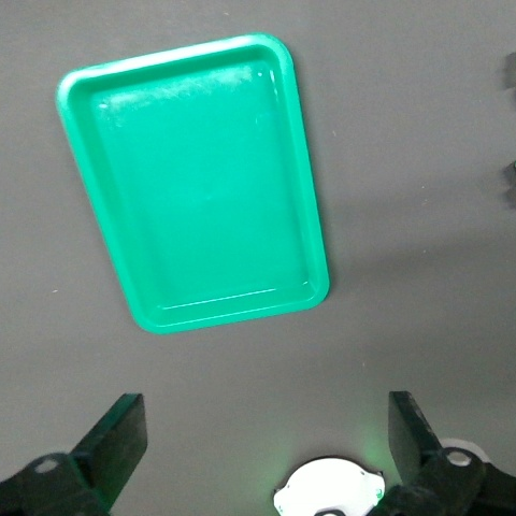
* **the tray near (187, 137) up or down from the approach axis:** Up.
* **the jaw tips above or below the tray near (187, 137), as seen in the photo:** Below.
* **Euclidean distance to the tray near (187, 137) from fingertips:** 414mm.
